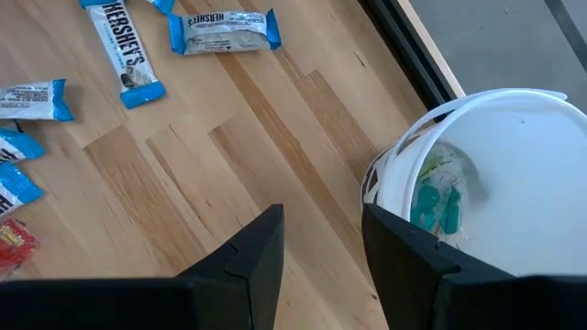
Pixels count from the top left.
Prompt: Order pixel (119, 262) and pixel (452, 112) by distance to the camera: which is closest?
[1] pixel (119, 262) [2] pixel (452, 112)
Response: 2

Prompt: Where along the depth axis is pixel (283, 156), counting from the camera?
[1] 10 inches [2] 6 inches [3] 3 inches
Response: 1

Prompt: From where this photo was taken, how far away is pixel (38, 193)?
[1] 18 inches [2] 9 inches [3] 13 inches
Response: 2

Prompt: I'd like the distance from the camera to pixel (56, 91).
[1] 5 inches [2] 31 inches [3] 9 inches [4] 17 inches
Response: 3

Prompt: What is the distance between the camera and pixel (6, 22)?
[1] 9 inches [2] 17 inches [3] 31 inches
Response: 1

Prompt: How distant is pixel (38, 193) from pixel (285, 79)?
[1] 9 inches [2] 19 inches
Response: 1

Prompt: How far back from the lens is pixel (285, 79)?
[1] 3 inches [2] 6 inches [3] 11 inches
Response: 3

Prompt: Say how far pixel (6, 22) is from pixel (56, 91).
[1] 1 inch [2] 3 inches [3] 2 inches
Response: 2

